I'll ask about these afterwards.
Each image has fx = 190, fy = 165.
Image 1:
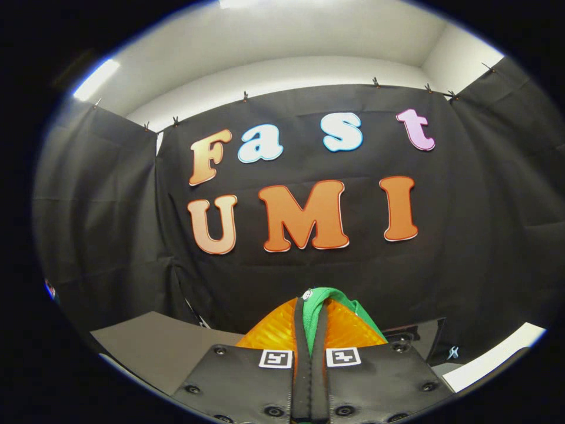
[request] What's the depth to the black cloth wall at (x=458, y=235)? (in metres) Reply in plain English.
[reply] 0.653 m or so.
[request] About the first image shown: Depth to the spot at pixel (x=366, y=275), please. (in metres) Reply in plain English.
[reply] I'd say 0.768 m.
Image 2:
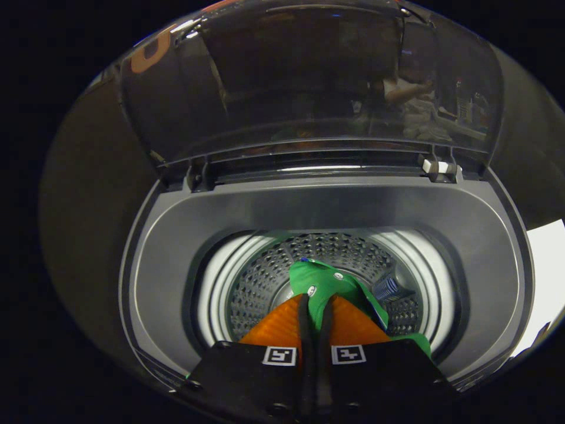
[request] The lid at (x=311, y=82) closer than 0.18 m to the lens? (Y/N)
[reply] Y
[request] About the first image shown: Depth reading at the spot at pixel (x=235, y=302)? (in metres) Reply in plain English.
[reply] It's 0.986 m away.
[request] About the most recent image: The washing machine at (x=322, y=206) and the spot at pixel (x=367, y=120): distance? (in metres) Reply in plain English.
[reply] Somewhere around 0.091 m.
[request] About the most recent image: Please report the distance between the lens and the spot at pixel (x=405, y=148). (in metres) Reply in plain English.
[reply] 0.132 m or so.
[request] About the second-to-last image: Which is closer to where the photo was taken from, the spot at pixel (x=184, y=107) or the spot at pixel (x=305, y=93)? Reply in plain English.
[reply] That would be the spot at pixel (x=305, y=93).
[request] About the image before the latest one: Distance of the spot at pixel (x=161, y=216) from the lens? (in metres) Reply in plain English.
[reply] 1.141 m from the camera.
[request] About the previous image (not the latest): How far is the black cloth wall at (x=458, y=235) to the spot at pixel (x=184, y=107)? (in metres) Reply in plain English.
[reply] Around 2.147 m.
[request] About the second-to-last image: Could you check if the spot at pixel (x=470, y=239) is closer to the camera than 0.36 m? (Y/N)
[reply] N
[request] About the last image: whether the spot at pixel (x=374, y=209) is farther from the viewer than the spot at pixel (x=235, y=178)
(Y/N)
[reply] N
